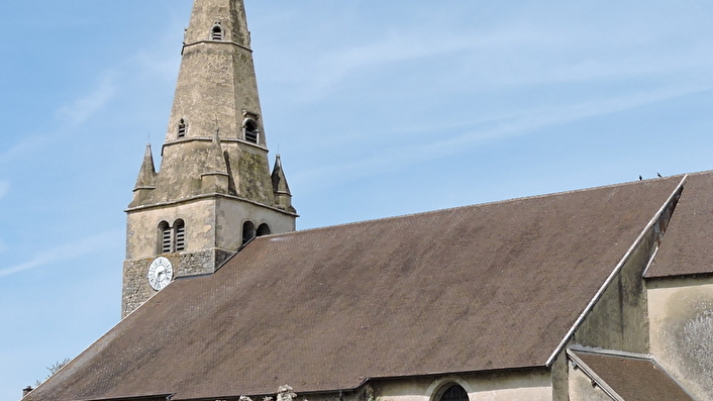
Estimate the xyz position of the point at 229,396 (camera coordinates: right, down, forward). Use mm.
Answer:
(-3494, 5435, 34478)

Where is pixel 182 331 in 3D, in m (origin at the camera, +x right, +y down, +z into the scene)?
(-5.66, 4.30, 40.83)

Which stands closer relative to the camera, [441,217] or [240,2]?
[441,217]

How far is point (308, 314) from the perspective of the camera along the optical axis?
37.9 m

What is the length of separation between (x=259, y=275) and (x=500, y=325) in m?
12.8

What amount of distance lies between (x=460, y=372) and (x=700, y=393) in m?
6.54

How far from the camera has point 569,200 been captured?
38.1 meters

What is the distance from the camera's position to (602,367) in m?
30.3

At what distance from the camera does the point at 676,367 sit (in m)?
32.7

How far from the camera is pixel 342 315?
121ft

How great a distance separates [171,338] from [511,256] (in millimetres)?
11840

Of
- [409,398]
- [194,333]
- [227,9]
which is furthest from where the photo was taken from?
[227,9]

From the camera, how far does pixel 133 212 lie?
159 feet

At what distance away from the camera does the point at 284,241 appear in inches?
1773

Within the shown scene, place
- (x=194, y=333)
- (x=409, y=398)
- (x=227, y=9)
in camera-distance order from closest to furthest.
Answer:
(x=409, y=398) → (x=194, y=333) → (x=227, y=9)

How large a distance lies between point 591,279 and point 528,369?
156 inches

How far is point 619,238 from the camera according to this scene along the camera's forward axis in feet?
113

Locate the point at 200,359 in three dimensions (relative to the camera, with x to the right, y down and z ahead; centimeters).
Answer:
(-471, 482, 3788)

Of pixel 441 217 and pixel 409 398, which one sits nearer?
pixel 409 398

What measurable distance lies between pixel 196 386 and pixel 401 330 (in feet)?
20.9

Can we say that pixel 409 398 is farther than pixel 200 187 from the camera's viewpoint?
No

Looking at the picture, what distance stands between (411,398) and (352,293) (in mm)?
6635

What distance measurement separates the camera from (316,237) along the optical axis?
43.8 metres
